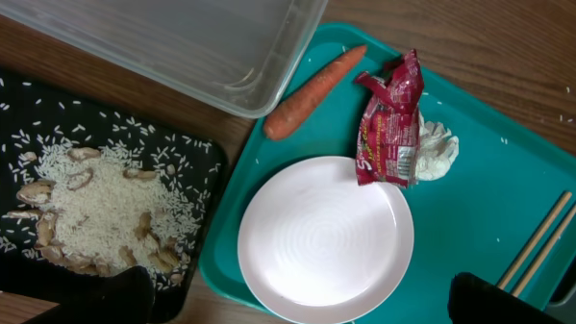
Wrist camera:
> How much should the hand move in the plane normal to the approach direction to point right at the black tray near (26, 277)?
0.267 meters left / 0.150 meters down
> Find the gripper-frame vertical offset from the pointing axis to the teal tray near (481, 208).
0.127 meters down
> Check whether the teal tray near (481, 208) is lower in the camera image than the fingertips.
no
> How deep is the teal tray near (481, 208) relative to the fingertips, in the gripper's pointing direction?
0.244 meters
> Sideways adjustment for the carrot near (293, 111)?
0.007 meters left
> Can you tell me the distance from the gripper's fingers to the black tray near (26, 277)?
0.343 meters
